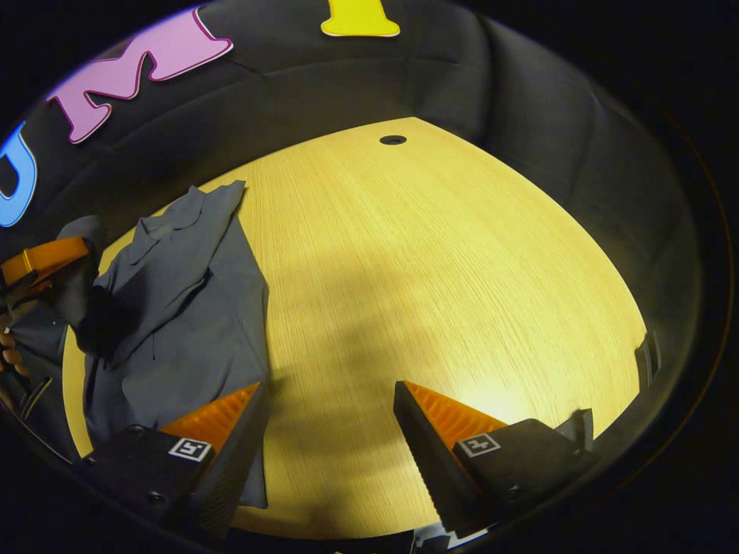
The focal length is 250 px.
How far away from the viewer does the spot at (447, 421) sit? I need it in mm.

Close to 92 millimetres.

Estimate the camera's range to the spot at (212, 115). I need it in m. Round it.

Maybe 0.30 metres.

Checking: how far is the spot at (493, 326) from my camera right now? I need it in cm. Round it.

The depth is 21 centimetres.

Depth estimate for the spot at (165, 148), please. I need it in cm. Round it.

It's roughly 30 centimetres from the lens.

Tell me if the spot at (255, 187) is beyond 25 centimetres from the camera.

yes

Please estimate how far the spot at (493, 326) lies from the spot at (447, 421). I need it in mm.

I get 144 millimetres.

